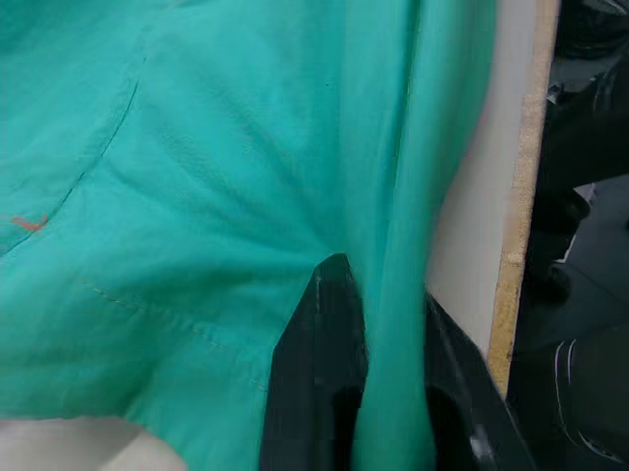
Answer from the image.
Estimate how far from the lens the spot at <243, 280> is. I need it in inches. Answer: 3.7 in
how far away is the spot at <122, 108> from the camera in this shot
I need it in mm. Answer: 119 mm
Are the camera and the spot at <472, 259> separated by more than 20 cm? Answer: no
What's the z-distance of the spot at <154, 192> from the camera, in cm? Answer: 10.5 cm
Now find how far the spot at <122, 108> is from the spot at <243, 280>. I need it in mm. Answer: 70 mm
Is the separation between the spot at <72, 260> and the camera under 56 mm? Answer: no
